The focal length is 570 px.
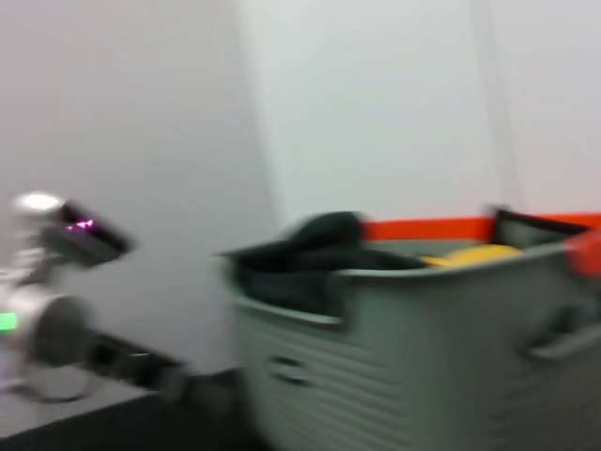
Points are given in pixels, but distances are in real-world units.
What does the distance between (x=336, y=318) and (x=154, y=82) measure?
1.560 ft

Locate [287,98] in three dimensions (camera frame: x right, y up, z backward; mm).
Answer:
(-28, 190, -842)

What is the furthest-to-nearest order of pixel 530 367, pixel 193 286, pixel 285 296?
pixel 193 286, pixel 285 296, pixel 530 367

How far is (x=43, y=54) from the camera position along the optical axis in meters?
0.671

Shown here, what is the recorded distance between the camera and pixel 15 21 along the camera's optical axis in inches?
25.81

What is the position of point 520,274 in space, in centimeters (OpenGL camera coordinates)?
(13.2, -3.0, -35.4)

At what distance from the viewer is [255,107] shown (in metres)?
0.837

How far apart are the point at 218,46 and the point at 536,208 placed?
478mm

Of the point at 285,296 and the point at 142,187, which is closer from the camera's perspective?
the point at 285,296

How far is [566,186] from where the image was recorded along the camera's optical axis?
0.564 meters

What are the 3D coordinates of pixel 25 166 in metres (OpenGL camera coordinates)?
(-0.321, 0.069, -0.656)

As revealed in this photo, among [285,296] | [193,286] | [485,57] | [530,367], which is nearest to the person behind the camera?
[530,367]

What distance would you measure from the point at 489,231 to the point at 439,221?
123 millimetres

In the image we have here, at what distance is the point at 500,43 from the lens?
58.2cm

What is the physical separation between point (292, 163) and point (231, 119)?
0.392 ft

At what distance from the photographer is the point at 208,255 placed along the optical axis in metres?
0.791

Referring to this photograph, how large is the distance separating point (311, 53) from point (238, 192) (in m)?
0.219

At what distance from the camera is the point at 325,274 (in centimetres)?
44.8

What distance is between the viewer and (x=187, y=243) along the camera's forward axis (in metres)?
0.772

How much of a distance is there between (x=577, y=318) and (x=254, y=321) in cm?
26.8

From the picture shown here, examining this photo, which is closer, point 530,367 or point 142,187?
point 530,367

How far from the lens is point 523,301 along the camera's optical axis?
0.357 meters

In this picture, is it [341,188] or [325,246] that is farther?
[341,188]
